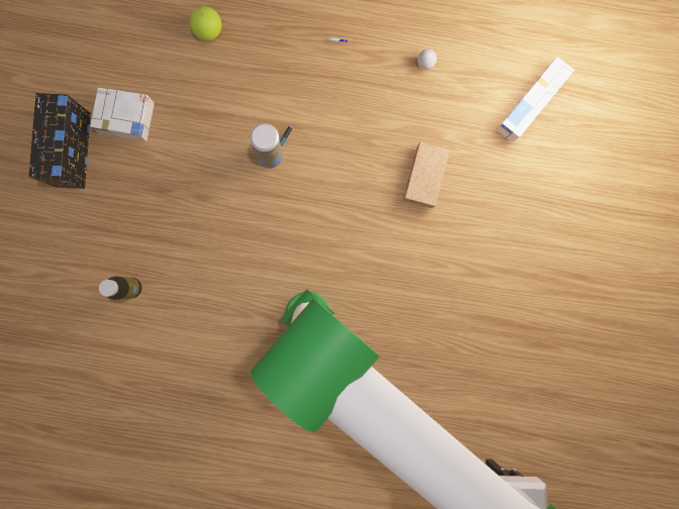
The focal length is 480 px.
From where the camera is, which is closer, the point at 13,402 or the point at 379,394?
the point at 379,394

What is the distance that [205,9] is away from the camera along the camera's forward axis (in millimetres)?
956

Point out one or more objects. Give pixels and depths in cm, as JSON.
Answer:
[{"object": "box", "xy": [535, 99], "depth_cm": 101.0}, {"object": "bottle", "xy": [120, 288], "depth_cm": 86.7}]

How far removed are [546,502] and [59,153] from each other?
37.33 inches

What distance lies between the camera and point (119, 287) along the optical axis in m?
0.865

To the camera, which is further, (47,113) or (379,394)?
(47,113)

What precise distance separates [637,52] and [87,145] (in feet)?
3.903

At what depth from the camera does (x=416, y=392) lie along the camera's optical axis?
99.0cm

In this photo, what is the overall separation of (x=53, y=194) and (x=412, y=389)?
85.1 cm

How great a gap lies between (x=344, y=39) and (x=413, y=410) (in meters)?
0.871

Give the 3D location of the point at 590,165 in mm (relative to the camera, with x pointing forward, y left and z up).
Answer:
(1048, -528, 189)

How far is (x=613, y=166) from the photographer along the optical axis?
105.1cm

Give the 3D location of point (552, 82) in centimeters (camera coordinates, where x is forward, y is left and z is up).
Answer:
(101.5, -43.6, 35.5)

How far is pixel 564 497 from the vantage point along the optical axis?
997 millimetres

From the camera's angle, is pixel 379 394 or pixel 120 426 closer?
pixel 379 394

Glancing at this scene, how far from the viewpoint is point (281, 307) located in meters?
0.982

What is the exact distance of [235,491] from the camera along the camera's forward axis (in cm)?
95.2

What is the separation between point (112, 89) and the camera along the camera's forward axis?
94.6 cm
